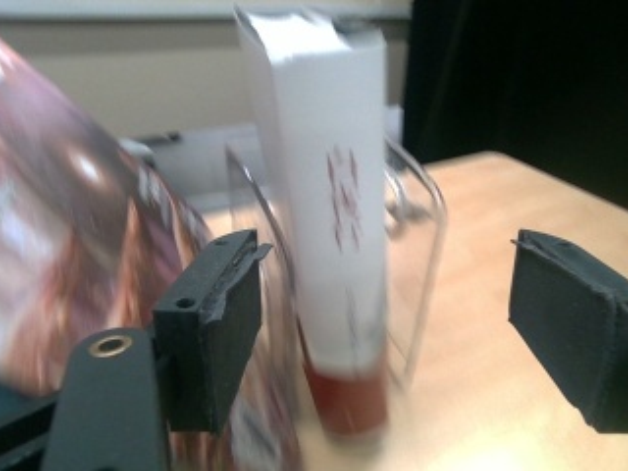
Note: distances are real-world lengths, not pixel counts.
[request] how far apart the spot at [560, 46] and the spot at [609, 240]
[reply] 110.3 centimeters or so.
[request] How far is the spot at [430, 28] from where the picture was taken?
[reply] That's 133.4 centimeters.
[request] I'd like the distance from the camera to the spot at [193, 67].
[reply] Roughly 134.4 centimeters.
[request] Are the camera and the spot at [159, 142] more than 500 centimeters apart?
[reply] No
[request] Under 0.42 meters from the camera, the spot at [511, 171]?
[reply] No
